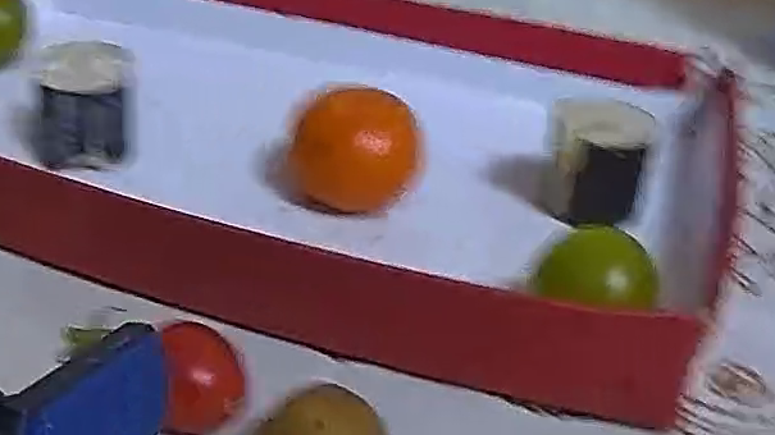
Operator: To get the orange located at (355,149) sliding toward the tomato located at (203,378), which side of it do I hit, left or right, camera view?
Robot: Right.
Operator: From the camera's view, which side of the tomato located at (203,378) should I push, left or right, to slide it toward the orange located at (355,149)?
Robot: Left.
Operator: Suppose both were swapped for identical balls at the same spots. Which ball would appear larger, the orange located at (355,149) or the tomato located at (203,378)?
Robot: The tomato.
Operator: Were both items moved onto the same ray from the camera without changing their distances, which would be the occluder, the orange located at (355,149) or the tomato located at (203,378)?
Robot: The tomato.
